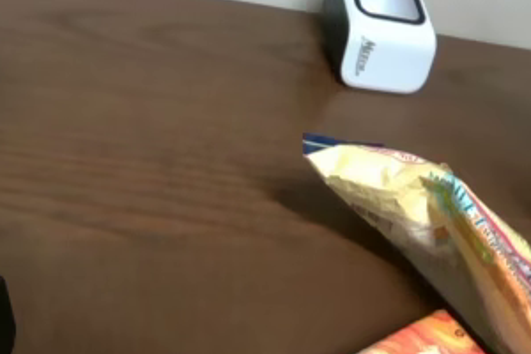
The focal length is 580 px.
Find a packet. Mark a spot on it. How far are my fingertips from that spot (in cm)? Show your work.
Where the fingertips would meet: at (275, 308), depth ≈ 9.5 cm
Packet: at (503, 289), depth ≈ 27.0 cm
Forward = object depth - fingertip depth = 27.0 - 9.5 = 17.5 cm
Right of the fingertips ≈ 10.6 cm
Down from the fingertips ≈ 5.3 cm
Total distance = √(forward² + right² + down²) = √(17.5² + 10.6² + 5.3²) = 21.1 cm
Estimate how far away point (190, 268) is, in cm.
30.8
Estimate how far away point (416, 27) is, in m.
0.506
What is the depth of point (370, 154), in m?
0.309
